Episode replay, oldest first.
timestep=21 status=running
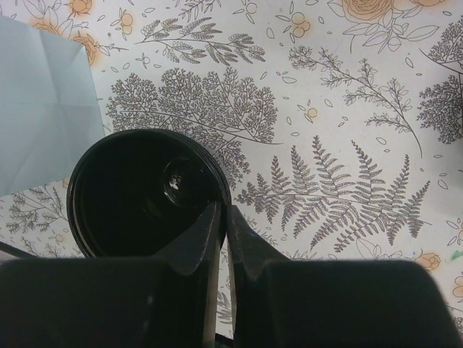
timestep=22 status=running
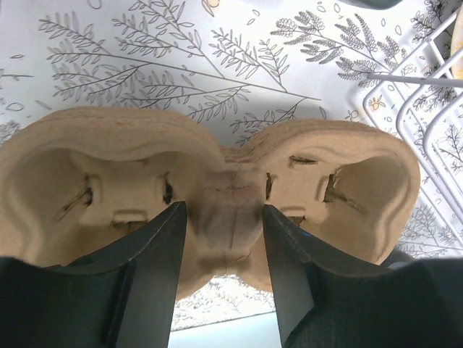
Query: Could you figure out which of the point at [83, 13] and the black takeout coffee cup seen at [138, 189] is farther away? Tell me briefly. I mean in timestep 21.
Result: The point at [83, 13] is deeper.
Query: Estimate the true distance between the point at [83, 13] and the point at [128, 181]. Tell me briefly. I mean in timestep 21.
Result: Roughly 16.6 cm.
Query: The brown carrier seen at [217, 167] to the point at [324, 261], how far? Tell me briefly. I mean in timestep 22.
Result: They're about 7.1 cm apart.
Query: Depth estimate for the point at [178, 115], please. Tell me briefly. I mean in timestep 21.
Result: 25.2 cm from the camera.
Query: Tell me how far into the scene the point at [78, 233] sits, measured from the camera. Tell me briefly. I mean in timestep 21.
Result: Around 16.2 cm.
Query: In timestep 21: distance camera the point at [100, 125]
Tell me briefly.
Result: Approximately 26.8 cm.
